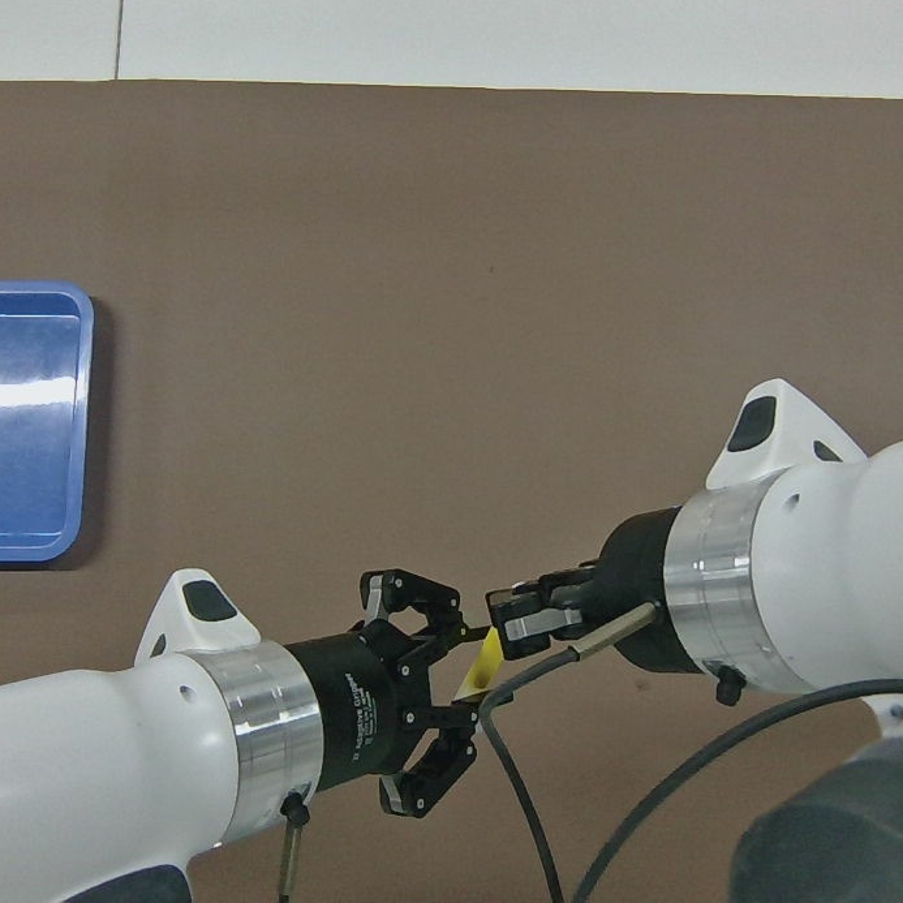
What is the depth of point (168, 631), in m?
0.447
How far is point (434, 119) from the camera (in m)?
0.930
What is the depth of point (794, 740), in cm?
84.7
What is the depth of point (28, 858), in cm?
31.5
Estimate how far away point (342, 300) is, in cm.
89.9
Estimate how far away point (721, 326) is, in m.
0.899
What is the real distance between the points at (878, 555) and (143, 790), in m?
0.283
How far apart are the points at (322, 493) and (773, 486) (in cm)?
60.0
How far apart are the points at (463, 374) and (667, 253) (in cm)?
24.6
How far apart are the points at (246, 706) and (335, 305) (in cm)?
56.6
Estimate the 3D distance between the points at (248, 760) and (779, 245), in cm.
75.2
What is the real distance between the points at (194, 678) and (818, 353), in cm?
71.4
